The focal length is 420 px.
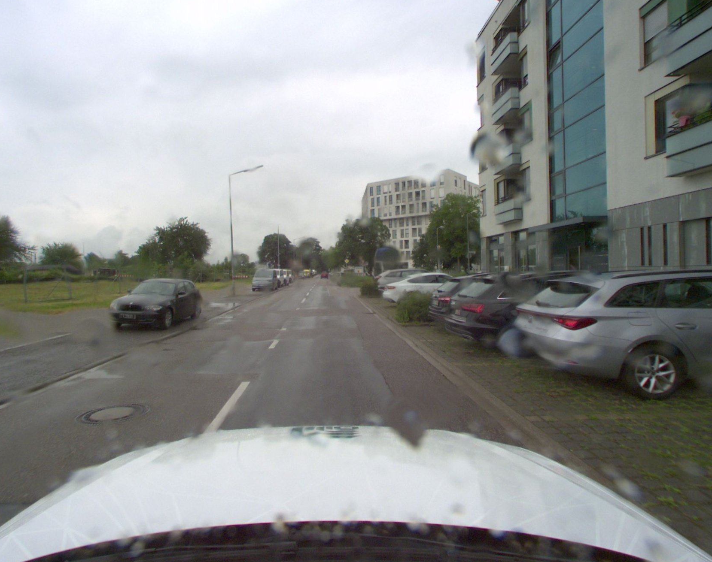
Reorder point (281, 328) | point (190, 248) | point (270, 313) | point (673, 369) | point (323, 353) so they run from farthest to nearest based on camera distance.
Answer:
point (190, 248) > point (270, 313) > point (281, 328) > point (323, 353) > point (673, 369)

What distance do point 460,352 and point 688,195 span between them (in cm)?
918

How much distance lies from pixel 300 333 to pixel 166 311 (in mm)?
4307

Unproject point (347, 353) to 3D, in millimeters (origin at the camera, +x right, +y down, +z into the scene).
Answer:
(-208, 1323, 7759)

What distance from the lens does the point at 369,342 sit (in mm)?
9068

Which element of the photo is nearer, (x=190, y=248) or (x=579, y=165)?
(x=579, y=165)

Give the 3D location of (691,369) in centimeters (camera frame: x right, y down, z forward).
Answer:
(378, 99, 516)

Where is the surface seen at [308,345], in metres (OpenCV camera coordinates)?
(-1.04, 1.32, 8.68)

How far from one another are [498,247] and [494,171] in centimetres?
443

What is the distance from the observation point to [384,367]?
6.66 metres

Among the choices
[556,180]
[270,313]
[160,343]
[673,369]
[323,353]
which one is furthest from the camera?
[556,180]

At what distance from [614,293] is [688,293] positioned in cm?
108

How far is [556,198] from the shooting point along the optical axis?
1919 centimetres

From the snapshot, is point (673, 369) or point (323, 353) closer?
point (673, 369)

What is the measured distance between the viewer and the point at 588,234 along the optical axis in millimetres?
17218

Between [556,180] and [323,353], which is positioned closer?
[323,353]

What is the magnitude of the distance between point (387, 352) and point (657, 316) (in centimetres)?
414

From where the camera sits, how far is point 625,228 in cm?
1472

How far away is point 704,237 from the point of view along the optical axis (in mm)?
12063

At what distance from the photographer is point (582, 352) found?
17.0ft

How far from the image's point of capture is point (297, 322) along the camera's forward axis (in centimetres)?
1257

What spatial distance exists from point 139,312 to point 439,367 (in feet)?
27.7

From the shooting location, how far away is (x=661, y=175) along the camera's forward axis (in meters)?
13.2
